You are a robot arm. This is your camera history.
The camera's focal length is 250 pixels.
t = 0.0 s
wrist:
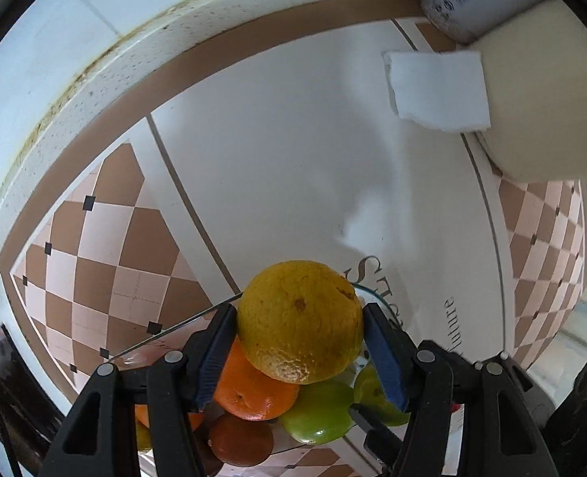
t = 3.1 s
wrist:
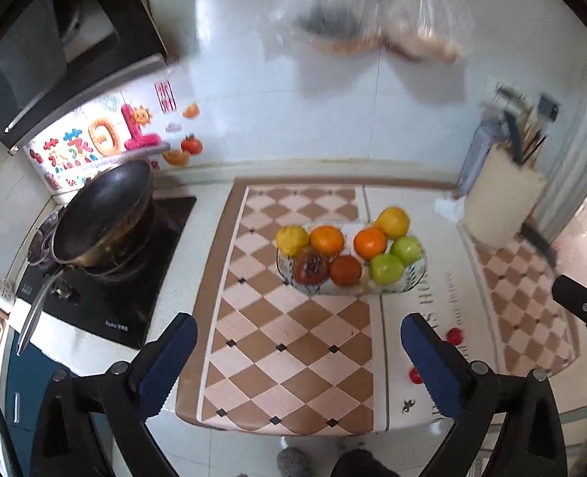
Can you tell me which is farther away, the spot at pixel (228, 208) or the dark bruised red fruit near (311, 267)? the spot at pixel (228, 208)
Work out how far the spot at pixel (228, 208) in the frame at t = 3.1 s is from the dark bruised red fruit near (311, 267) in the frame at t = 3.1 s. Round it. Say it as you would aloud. twenty-nine centimetres
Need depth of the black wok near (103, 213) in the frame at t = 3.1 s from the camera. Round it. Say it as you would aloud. fifty-one centimetres
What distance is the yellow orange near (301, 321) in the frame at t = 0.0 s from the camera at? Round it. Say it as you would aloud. nine centimetres
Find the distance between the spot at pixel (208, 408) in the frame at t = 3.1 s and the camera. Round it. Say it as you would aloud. thirty-one centimetres
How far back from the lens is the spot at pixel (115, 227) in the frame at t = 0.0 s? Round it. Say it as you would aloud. sixteen centimetres
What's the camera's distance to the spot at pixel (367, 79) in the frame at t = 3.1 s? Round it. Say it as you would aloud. forty-three centimetres
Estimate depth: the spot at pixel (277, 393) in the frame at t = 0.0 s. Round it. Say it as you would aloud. thirteen centimetres
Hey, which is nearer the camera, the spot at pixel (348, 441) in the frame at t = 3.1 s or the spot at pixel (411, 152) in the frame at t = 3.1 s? the spot at pixel (411, 152) in the frame at t = 3.1 s
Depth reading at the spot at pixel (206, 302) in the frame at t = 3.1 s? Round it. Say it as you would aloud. forty-three centimetres
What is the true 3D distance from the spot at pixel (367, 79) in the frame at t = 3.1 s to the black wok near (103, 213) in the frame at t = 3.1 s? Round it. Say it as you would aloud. seventy centimetres
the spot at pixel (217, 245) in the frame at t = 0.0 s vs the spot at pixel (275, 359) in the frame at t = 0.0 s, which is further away the spot at pixel (217, 245) in the frame at t = 0.0 s
